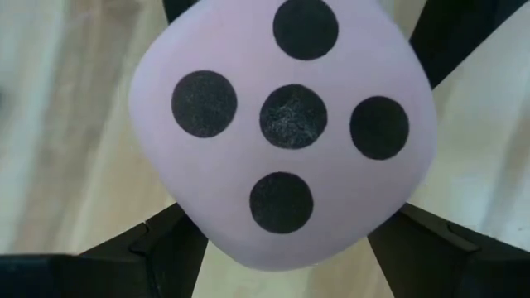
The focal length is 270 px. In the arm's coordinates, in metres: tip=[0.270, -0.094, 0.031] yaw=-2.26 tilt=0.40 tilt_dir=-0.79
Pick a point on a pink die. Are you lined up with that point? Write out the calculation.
Pink die: at (282, 107)
Going straight down, the gripper lands at: (291, 198)
Error right in the image ≈ -0.008 m
Error up in the image ≈ 0.028 m
Image right, in the arm's axes = (cos(yaw), sin(yaw)) = (cos(-2.26), sin(-2.26)) = (-0.636, -0.772)
Image up, in the arm's axes = (-sin(yaw), cos(yaw)) = (0.772, -0.636)
Move = error right × image right + error up × image up = -0.008 × (-0.636, -0.772) + 0.028 × (0.772, -0.636) = (0.027, -0.012) m
New position = tip + move = (0.270, -0.094) + (0.027, -0.012) = (0.297, -0.106) m
Length of the move = √(0.027² + (-0.012)²) = 0.030 m
Lined up (within 0.02 m)? 0.030 ≥ 0.02, so no
